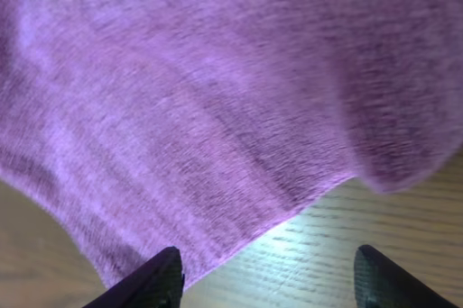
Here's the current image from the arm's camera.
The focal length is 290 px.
### Is the purple cloth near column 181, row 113 inside 20 cm of the manipulator's finger tips? Return a boolean.
true

